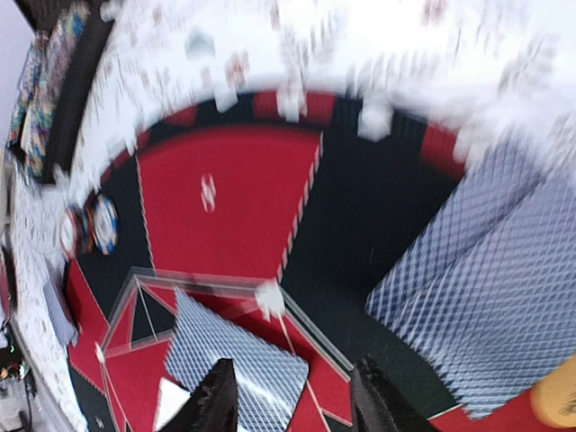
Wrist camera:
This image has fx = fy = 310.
> How far away from the viewer does pixel [144, 149] sit? Give it in centimeters. Number only.
19.3
> Depth difference? pixel [270, 81] vs. pixel [472, 337]. Give it in centimeters. Number only.
5.3
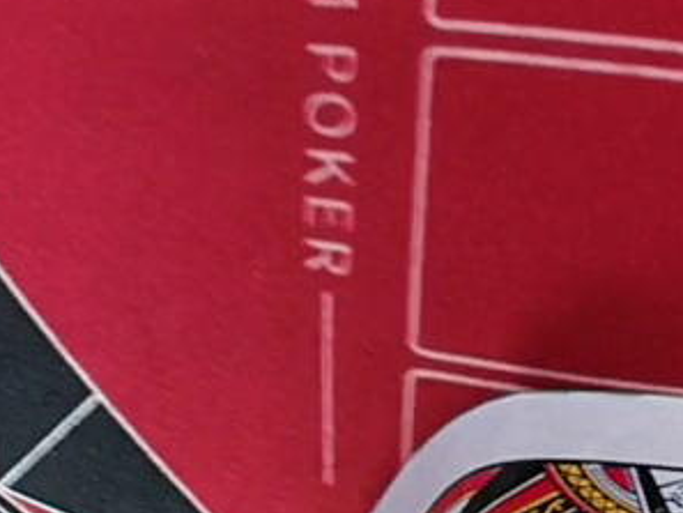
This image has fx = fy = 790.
> How far away from the viewer does pixel [12, 231] sit? Give it in centimeters. Number only.
10.7
> Depth difference? pixel [60, 291] vs. pixel [440, 272]. Give it in centimeters. Number only.
2.2
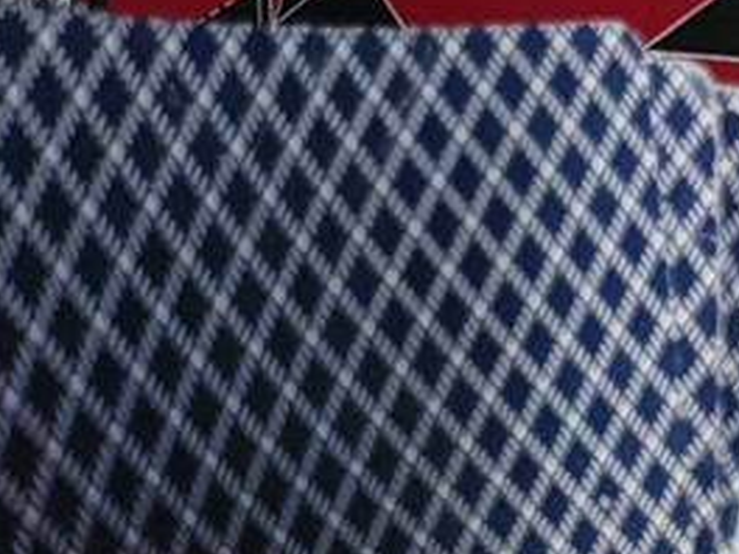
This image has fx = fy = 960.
> How far away from the viewer does pixel [687, 253] sit? Give it in centimeters. Number only.
6.8
> Depth difference? pixel [555, 12] vs. pixel [471, 261]. Give it in centimeters. Number only.
24.0
